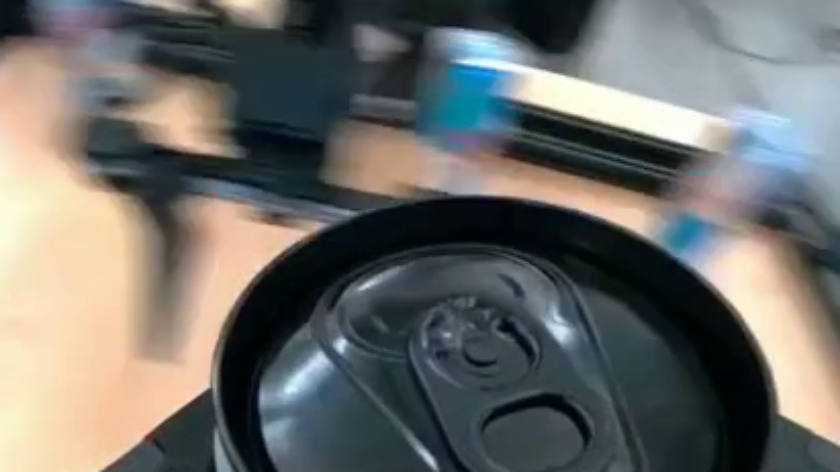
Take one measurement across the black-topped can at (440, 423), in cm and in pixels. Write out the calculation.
Physical span ≈ 5.8 cm
Opposite edges: (221, 423), (771, 423)
Apparent span = 771 - 221 = 550 px
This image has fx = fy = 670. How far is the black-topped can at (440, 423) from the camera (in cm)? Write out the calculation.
Distance = focal length × physical span / apparent span = 670 × 5.8 / 550 = 7.1 cm
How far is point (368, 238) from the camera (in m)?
0.09
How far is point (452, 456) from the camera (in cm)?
6.9
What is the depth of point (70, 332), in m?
0.38
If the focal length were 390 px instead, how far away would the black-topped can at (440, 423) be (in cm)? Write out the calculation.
Distance = focal length × physical span / apparent span = 390 × 5.8 / 550 = 4.1 cm
